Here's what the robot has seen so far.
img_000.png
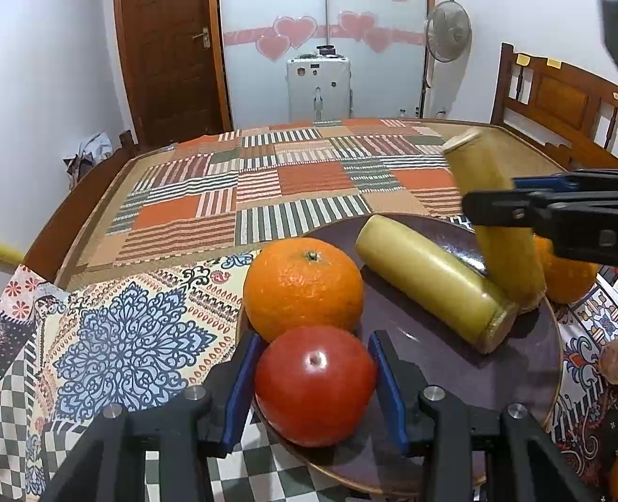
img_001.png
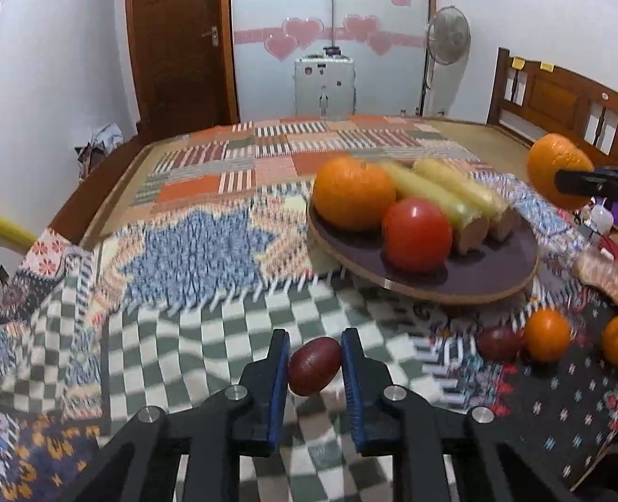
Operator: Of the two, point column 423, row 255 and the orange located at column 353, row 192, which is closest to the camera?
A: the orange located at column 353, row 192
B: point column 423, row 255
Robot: B
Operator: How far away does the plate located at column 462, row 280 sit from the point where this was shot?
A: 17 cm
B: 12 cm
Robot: A
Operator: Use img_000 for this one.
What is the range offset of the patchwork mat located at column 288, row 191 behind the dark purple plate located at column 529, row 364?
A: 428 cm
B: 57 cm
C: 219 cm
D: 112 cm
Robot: B
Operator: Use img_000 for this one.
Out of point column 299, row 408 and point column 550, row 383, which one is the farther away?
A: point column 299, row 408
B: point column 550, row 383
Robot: B
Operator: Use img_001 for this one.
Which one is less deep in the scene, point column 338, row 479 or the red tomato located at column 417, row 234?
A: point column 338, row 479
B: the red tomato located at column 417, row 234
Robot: A
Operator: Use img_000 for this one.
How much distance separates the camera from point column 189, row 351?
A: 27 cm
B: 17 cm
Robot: B
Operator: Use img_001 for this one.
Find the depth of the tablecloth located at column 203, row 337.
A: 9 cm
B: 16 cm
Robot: B
